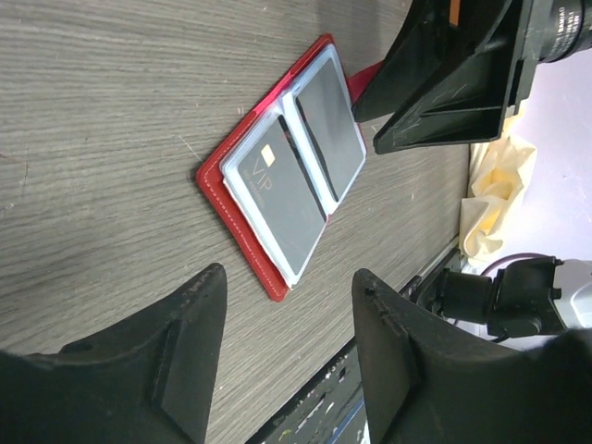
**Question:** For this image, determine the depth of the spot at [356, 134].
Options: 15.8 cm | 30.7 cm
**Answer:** 30.7 cm

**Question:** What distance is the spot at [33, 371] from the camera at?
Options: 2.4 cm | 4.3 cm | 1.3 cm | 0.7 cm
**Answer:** 4.3 cm

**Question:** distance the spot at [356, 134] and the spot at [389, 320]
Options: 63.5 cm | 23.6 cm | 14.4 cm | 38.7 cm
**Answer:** 23.6 cm

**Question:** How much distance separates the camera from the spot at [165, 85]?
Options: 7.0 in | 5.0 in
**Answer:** 7.0 in

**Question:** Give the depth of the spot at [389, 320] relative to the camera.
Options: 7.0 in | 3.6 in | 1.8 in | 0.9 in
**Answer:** 3.6 in

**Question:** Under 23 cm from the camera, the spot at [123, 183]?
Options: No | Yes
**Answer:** Yes

